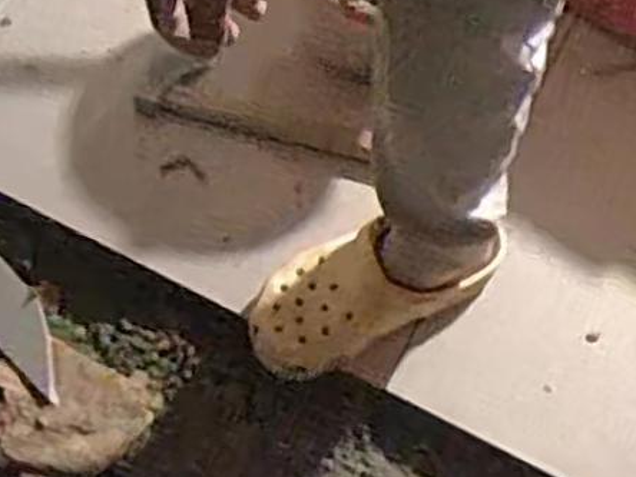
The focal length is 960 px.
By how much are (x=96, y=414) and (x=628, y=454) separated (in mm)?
492

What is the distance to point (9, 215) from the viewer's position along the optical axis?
3.214ft

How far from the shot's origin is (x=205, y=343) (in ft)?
3.026

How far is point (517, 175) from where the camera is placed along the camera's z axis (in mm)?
936

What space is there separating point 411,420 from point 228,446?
17.1 cm

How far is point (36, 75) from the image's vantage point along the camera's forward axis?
1.070 m

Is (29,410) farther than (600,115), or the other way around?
(600,115)

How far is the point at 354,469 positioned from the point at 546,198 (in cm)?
32.3

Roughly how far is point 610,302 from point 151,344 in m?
0.446

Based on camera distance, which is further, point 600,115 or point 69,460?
point 600,115

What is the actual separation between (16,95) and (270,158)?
0.293 metres

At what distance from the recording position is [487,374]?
901 millimetres

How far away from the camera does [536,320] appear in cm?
92.1

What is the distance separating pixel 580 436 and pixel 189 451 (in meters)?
0.364

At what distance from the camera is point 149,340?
0.922 metres

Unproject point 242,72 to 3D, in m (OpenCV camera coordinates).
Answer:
(-0.078, -0.173, 1.004)

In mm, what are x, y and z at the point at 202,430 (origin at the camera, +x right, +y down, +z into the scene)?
(-107, 178, 887)

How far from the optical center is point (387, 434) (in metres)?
0.880

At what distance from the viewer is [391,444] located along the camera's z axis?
87.5 cm

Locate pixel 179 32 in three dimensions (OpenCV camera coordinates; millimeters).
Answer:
(-91, -136, 635)
